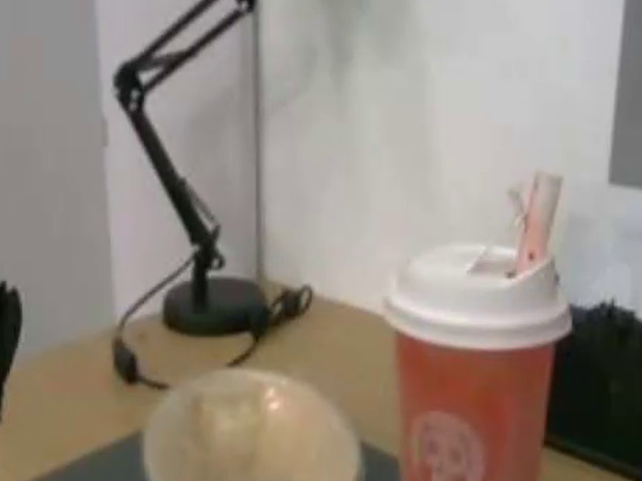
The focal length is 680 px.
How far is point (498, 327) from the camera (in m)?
0.298
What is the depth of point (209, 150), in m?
1.129
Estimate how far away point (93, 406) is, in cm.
68.9
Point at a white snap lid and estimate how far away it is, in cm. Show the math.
Pixel: (462, 298)
Opposite edges: (388, 292), (565, 300)
Span in the image = sqrt((565 - 388)^2 + (300 - 292)^2) = 177 px
Actual span ≈ 8.2 cm
Depth = focal length * actual span / span in the image = 680 * 8.2 / 177 = 31.5 cm
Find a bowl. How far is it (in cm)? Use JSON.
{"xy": [252, 459], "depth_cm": 55.1}
